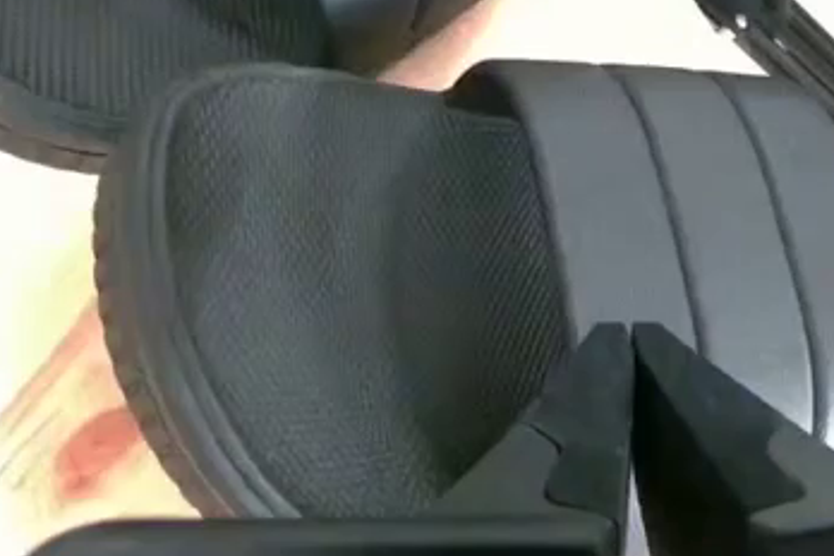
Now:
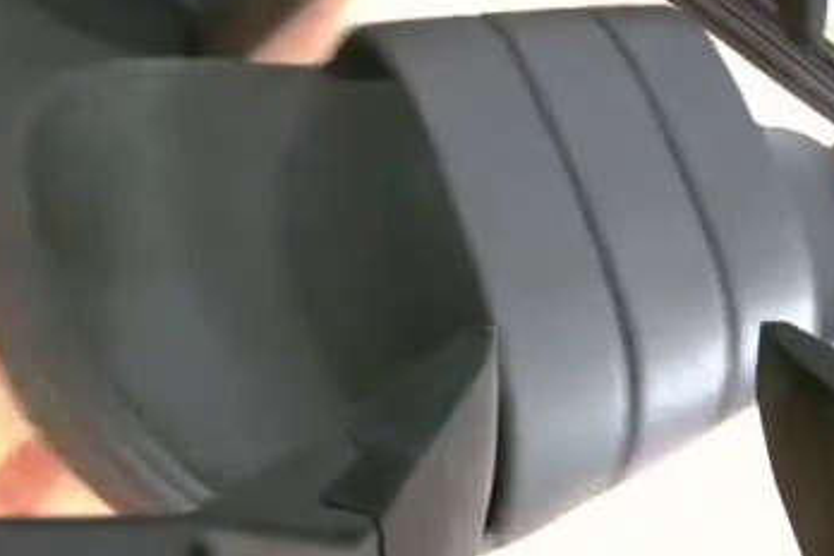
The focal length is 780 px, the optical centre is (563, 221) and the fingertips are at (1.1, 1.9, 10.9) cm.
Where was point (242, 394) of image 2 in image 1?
[318, 397]
